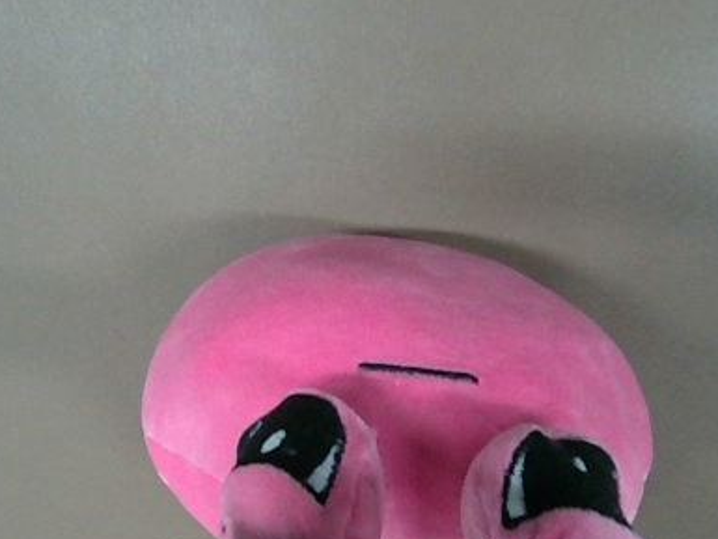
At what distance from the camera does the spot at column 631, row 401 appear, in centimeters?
22.7 cm

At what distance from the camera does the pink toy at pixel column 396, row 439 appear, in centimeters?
19.2 cm

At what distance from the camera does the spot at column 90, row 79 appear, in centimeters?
31.5 cm

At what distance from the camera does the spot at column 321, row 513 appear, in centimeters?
15.1 cm

